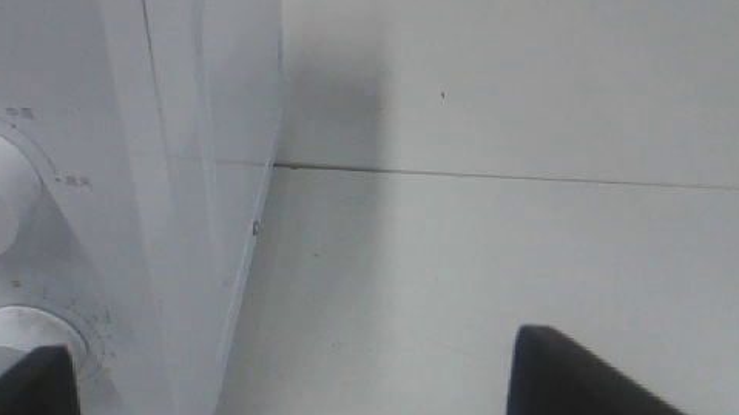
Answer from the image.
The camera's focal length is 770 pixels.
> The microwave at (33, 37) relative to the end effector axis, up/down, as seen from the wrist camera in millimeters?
up by 38 mm
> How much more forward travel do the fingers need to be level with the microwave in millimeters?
100 mm
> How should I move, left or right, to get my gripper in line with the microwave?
left
